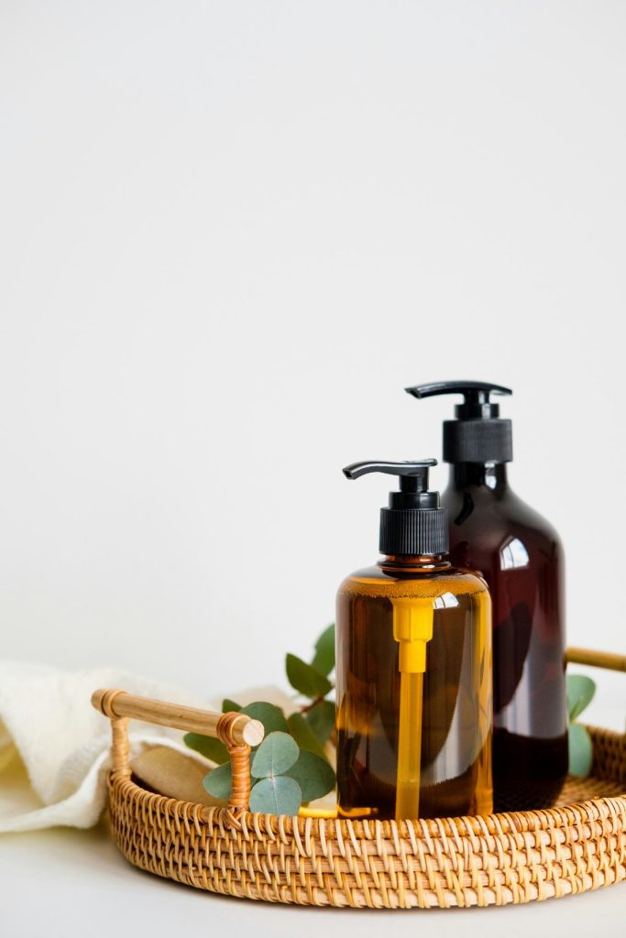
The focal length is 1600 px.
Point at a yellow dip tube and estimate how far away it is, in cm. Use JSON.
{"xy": [410, 696], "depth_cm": 70.8}
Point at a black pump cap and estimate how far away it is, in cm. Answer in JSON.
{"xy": [408, 509], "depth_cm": 71.6}
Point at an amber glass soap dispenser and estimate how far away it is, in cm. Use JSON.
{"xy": [511, 591], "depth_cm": 78.1}
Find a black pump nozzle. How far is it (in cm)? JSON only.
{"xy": [472, 422], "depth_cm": 79.6}
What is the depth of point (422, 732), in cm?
70.9
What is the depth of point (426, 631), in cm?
70.5
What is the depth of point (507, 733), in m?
0.780
